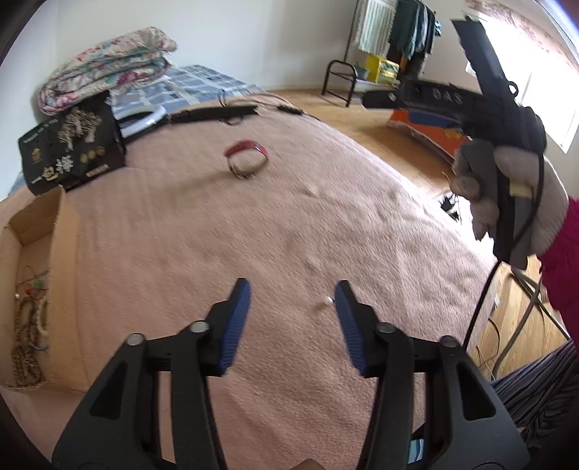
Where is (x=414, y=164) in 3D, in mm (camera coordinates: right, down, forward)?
(742, -381, 1153)

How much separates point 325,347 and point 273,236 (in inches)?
5.37

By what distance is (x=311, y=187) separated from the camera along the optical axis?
32.9cm

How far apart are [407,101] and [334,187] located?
218mm

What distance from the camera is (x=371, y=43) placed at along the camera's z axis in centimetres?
136.8

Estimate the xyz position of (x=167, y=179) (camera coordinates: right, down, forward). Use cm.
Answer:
(-19.0, -7.6, 30.3)

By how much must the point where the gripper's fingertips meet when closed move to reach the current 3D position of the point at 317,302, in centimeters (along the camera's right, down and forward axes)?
(2.8, 4.0, 8.3)

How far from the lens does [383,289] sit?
0.23 metres

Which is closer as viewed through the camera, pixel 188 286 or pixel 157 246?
pixel 188 286

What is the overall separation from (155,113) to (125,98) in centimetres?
52.6

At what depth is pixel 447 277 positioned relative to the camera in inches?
10.03

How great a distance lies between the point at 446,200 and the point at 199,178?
97.4 centimetres

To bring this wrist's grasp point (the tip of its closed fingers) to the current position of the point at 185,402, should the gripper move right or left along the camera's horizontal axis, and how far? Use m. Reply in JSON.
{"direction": "left", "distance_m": 0.027}

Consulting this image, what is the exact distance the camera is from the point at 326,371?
169 millimetres

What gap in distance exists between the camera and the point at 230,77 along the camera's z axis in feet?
2.76

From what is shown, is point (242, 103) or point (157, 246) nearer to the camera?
point (157, 246)

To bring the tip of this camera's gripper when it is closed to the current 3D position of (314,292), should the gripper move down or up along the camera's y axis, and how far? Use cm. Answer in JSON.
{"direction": "down", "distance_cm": 3.1}

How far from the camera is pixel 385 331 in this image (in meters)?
0.07

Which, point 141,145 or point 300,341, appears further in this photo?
point 141,145

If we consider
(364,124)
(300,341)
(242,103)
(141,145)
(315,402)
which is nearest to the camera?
(315,402)

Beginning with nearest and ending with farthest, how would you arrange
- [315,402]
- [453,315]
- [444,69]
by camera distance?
[315,402] → [453,315] → [444,69]

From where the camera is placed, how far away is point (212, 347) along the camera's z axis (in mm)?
68

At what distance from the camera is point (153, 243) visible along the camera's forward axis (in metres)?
0.23

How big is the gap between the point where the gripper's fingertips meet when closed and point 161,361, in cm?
8.5

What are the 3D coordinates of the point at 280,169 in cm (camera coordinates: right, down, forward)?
(-1.5, -9.4, 34.7)

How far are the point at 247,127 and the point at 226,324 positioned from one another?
453 mm

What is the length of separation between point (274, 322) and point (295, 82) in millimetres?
2142
